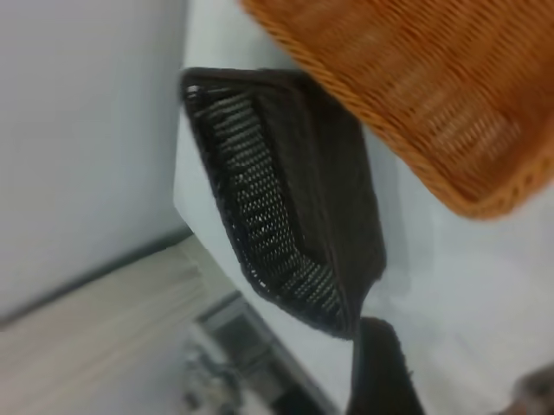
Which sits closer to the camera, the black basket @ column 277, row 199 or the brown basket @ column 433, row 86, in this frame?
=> The brown basket
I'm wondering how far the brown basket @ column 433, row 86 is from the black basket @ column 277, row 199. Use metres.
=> About 0.301 m
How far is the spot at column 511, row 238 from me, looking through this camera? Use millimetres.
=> About 437 mm
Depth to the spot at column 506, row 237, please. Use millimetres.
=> About 440 mm
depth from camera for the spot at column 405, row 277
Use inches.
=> About 22.4 in
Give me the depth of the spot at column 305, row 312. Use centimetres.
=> About 57.4 cm
